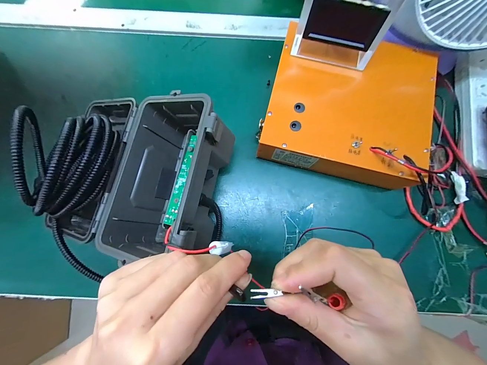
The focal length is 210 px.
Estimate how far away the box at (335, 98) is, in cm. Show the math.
Opposite edges: (271, 90), (432, 129)
True size: about 22.7 cm
Size in the image = sqrt((432 - 271)^2 + (129 - 90)^2) = 166 px
Depth = focal length * true size / size in the image = 210 * 22.7 / 166 = 28.7 cm
